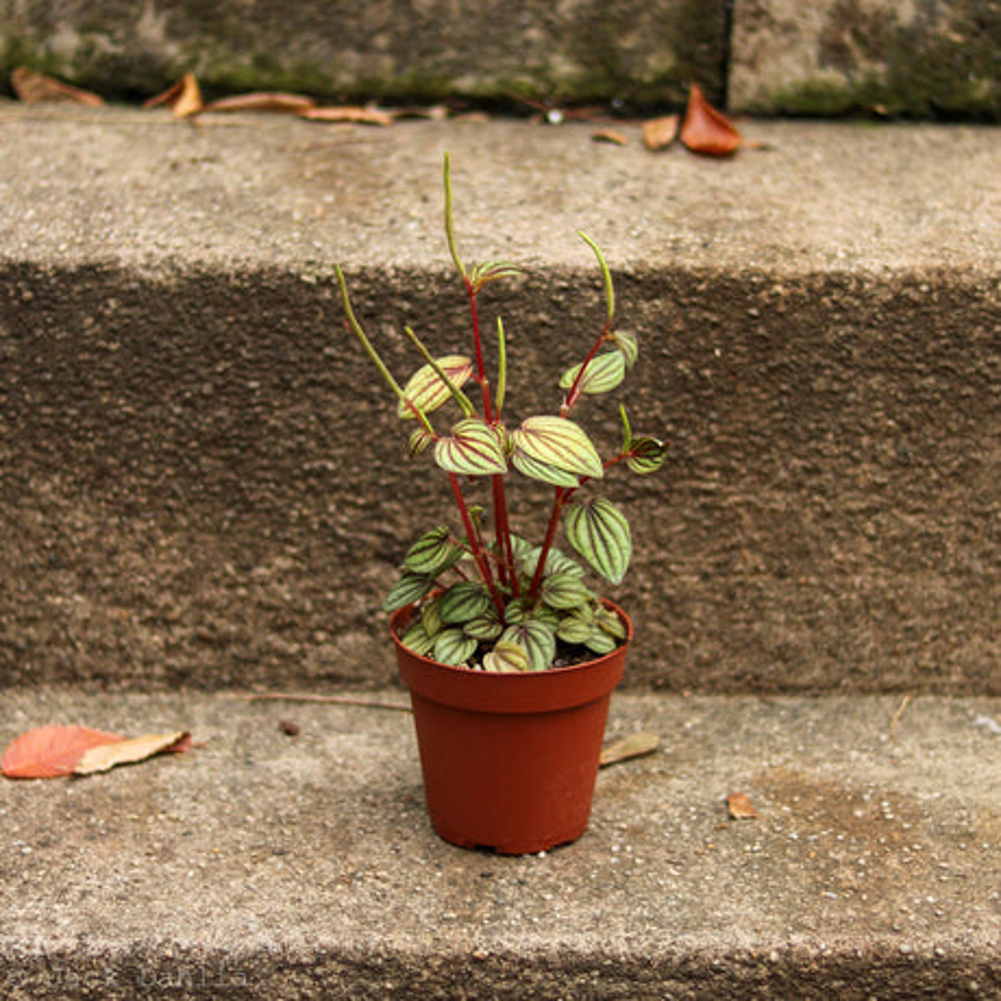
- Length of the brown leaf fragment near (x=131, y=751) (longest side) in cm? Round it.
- Approximately 5 cm.
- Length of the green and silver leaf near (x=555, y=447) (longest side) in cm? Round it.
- Approximately 4 cm.
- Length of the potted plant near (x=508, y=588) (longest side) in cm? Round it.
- Approximately 27 cm.
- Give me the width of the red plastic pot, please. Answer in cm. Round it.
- Approximately 11 cm.
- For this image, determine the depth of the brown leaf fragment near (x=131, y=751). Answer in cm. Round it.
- Approximately 77 cm.
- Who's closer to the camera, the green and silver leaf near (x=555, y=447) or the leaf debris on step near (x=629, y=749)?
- The green and silver leaf.
